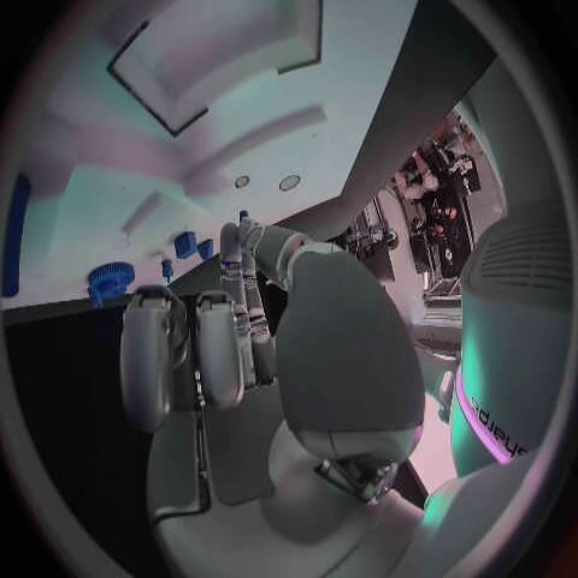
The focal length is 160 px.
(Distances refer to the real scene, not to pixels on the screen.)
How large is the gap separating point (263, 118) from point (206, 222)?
0.106 metres

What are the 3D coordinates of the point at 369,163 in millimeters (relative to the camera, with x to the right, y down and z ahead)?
(109, -131, 173)

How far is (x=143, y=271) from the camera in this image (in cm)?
17.1

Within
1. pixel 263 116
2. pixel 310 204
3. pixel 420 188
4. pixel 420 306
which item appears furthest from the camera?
pixel 420 306

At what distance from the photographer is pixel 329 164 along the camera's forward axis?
15.2cm

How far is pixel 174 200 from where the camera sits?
4.07 inches

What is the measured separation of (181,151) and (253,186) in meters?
0.070

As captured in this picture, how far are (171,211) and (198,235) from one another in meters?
0.053

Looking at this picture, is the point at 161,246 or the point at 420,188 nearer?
the point at 161,246

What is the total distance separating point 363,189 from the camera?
258 mm

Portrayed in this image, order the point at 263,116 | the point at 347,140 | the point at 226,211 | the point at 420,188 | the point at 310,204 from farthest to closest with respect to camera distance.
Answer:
1. the point at 420,188
2. the point at 310,204
3. the point at 226,211
4. the point at 347,140
5. the point at 263,116

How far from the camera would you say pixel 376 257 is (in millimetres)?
1374

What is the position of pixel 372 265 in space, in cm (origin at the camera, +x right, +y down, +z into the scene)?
(80.4, -16.2, 138.1)

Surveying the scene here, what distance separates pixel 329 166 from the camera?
156 millimetres

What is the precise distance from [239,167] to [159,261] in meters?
0.160

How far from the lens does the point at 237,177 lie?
113 millimetres

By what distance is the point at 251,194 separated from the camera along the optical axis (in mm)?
144

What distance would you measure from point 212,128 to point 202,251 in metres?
0.135

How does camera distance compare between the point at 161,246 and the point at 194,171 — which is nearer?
the point at 194,171

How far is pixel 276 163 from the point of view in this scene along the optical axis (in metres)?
0.116

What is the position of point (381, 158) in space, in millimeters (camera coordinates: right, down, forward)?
(126, -138, 168)

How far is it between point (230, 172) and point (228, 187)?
1.6 centimetres

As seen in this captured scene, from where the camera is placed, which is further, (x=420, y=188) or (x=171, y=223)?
(x=420, y=188)
